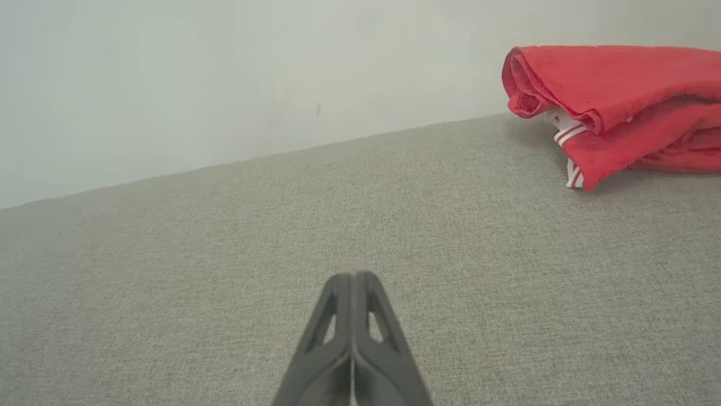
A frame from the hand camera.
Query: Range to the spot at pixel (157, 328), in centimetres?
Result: The spot at pixel (157, 328) sits about 25.2 centimetres away.
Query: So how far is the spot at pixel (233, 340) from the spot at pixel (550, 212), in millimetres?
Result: Straight line: 204 millimetres.
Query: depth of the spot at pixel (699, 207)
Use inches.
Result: About 10.0 inches.
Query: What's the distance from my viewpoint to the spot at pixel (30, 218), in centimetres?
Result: Approximately 46.3 centimetres.
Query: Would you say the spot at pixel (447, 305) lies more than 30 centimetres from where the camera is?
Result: Nope.
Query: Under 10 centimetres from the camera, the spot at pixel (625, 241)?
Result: Nope.
